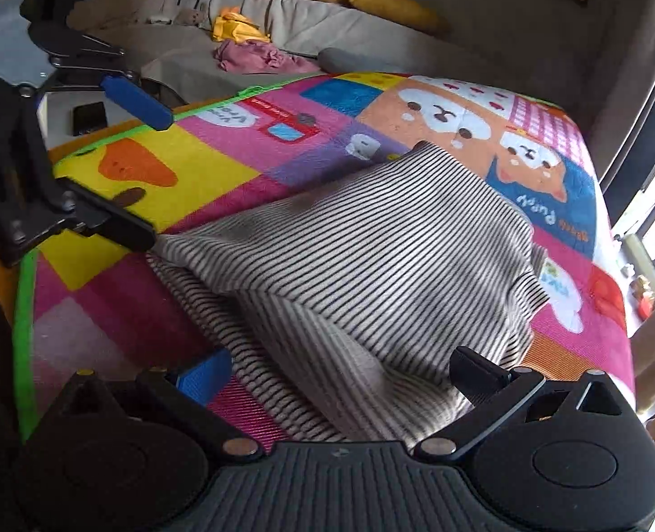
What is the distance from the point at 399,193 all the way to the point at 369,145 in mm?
177

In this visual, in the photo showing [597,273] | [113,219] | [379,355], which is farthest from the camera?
[597,273]

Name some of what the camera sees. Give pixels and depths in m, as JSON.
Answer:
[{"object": "sofa", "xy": [306, 26], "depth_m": 1.243}]

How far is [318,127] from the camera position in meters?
0.41

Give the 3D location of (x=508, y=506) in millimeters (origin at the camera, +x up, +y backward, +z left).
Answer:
(-38, -38, -29)

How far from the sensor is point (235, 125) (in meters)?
0.36

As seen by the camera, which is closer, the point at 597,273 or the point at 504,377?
the point at 504,377

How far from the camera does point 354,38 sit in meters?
1.17

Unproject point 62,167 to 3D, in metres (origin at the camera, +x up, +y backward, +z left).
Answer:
(0.091, -0.229, 0.246)

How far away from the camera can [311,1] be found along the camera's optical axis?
3.884 feet

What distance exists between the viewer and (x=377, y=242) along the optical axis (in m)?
0.21

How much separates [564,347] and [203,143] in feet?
1.33

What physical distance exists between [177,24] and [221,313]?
2.16 meters

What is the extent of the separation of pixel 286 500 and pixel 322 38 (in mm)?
1570

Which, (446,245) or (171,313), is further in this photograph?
(446,245)

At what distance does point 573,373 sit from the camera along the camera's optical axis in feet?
0.73

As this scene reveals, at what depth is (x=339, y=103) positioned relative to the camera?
446mm

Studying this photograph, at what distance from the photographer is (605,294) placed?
0.33 metres
